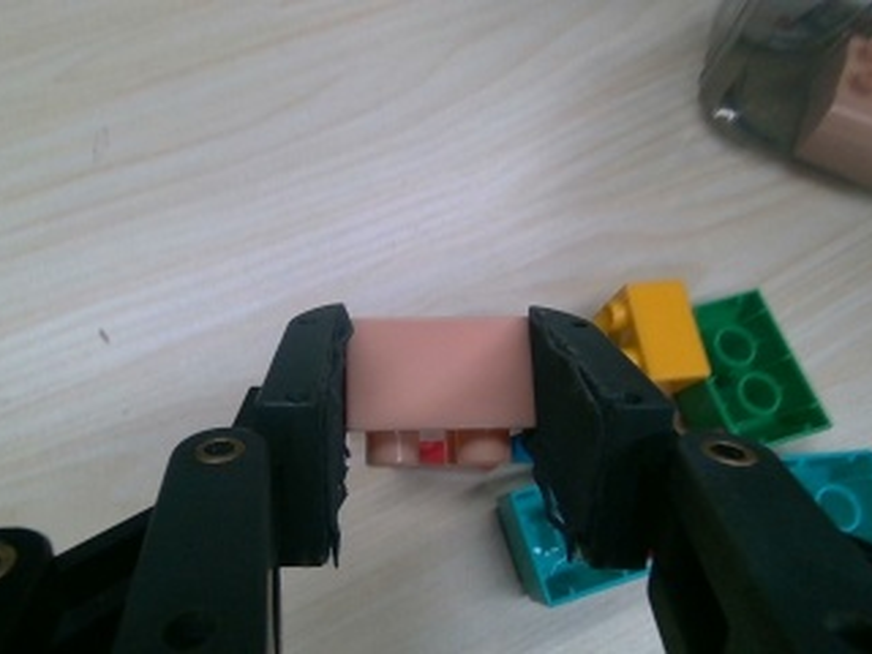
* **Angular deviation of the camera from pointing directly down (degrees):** 21°
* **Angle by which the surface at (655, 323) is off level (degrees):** 1°
